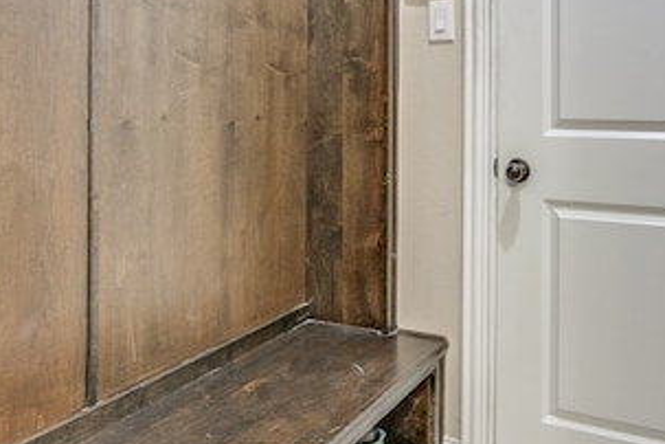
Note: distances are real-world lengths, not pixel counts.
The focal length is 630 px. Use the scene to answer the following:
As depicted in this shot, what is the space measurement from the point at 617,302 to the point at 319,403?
0.78 metres

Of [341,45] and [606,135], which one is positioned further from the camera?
[341,45]

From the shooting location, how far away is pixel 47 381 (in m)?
1.29

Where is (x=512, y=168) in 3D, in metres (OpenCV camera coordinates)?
(0.49, -0.15, 1.65)

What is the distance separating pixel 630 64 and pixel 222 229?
110 cm

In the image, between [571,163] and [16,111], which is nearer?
[16,111]

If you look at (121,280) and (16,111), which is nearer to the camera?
(16,111)

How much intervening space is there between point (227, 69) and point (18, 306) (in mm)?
694

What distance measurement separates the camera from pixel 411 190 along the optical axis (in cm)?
184

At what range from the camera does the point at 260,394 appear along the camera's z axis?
1.55 m

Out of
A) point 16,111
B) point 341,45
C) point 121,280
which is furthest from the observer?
point 341,45

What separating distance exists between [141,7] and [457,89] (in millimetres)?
850

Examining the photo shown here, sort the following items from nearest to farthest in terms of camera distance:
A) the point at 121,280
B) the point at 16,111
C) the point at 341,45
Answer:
the point at 16,111, the point at 121,280, the point at 341,45

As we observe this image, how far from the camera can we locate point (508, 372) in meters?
1.77

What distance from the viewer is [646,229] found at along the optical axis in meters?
1.52

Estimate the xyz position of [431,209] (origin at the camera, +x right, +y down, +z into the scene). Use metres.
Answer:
(0.29, -0.04, 1.82)

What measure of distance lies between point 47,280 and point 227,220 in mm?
473

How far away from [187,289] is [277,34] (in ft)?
2.34

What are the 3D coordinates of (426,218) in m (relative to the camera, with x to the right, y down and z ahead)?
(0.28, -0.02, 1.83)

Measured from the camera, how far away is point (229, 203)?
1.63m

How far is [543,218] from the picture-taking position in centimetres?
165

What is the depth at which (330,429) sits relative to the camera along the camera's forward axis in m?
1.38

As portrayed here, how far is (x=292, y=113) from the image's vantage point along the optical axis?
1.82 metres
